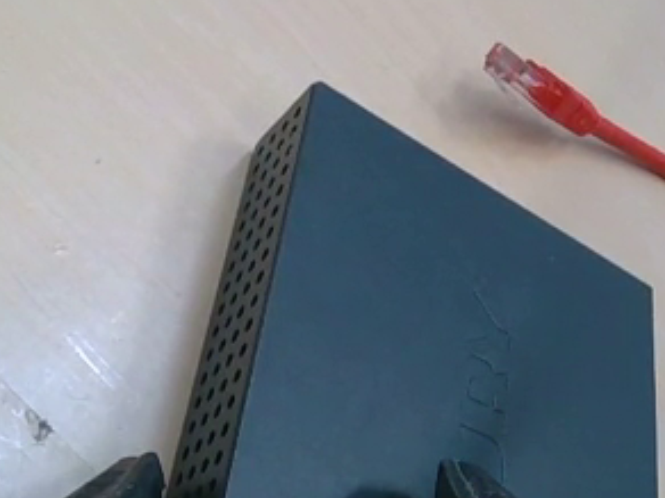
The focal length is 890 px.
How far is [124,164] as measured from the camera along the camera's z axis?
0.178 m

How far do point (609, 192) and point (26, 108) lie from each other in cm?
17.2

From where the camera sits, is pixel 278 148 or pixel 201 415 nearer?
pixel 201 415

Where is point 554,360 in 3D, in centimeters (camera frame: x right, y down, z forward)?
(4.6, 2.3, 18.4)

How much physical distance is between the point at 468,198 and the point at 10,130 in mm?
91

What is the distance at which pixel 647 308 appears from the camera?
0.688 feet

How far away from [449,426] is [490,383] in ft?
0.050

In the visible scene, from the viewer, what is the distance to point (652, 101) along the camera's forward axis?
1.020ft

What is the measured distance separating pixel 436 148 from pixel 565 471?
3.75 inches

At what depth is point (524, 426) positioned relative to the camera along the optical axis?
17.0cm

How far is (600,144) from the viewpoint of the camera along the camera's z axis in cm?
28.0

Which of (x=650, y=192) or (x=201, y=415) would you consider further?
(x=650, y=192)

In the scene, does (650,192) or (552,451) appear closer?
(552,451)

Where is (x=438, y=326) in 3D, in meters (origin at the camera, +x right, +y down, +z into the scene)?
(0.020, 0.015, 0.169)

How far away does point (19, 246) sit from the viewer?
157 mm

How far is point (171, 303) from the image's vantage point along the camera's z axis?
0.555ft

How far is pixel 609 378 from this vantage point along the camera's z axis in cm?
19.1

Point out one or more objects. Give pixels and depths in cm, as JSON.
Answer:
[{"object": "switch", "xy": [420, 410], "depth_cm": 15.7}]
